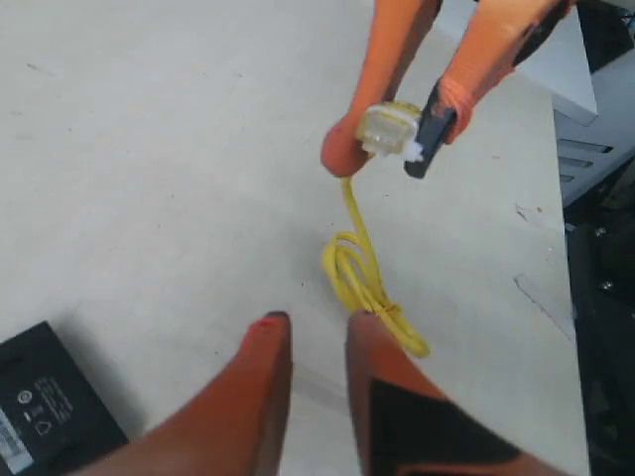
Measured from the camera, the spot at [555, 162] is 60.7 centimeters away.
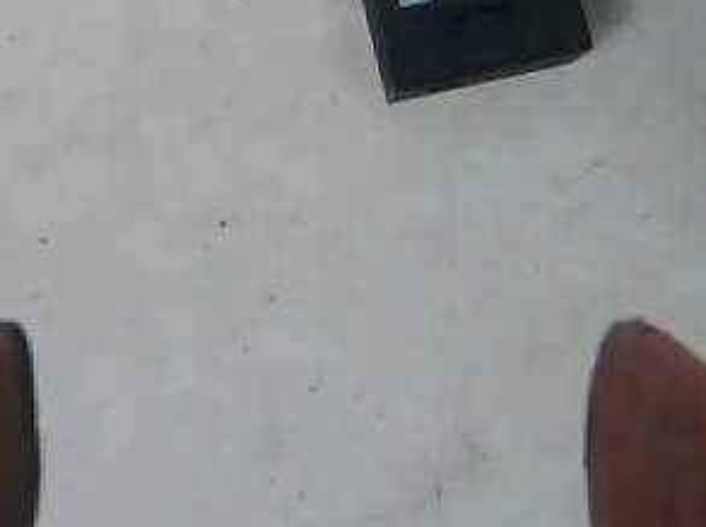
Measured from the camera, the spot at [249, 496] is 31.4 centimeters away.
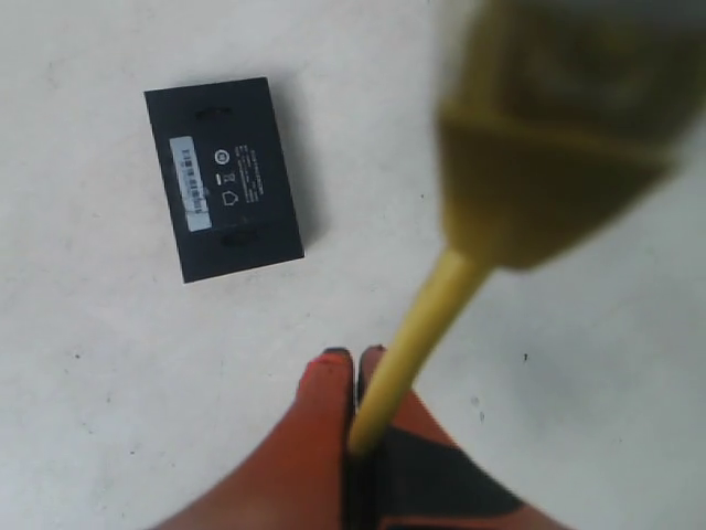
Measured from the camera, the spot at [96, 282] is 24.2 centimeters away.
